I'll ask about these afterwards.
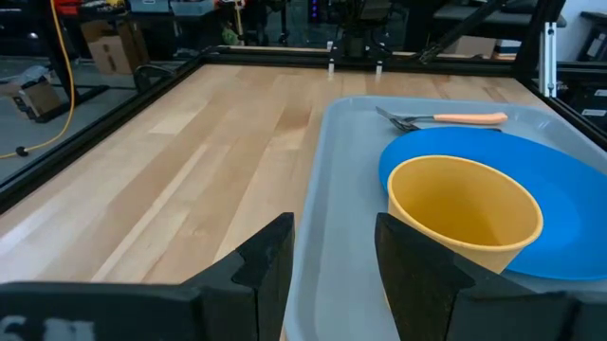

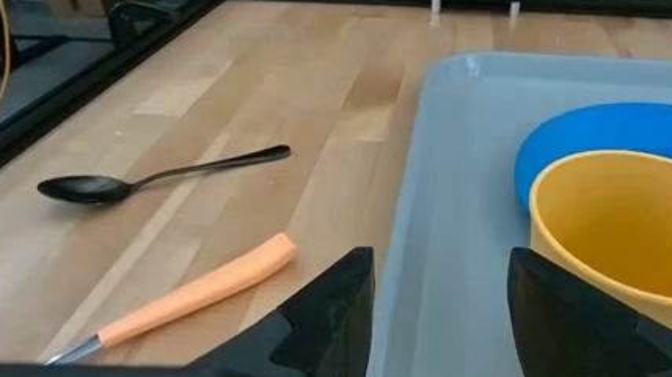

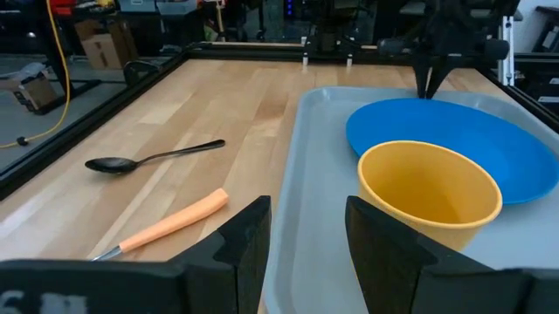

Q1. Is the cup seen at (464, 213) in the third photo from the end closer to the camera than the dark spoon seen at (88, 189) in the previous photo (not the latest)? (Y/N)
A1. Y.

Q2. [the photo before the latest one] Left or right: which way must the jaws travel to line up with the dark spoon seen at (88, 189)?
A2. Left.

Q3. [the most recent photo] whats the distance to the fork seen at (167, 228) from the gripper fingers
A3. 0.200m.

